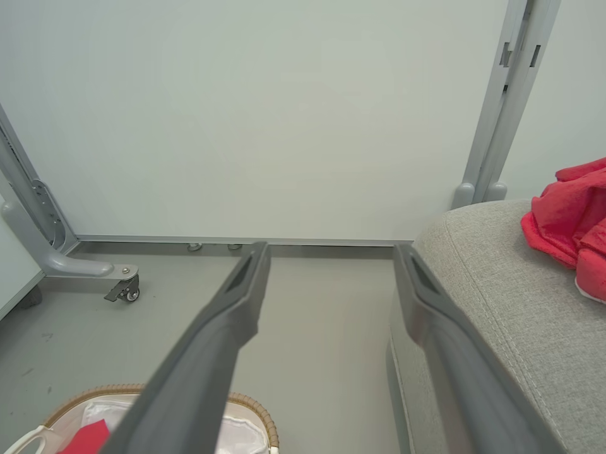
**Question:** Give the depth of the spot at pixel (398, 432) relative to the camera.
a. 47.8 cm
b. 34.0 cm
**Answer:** a. 47.8 cm

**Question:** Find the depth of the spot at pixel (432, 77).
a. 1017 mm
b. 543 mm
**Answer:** b. 543 mm

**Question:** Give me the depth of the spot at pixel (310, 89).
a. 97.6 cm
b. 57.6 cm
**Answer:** b. 57.6 cm

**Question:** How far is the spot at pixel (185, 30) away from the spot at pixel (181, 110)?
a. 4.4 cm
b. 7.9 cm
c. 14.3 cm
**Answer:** c. 14.3 cm

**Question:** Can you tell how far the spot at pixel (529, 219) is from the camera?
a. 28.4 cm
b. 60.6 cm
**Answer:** a. 28.4 cm

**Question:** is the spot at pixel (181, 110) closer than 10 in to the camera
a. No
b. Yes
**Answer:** a. No

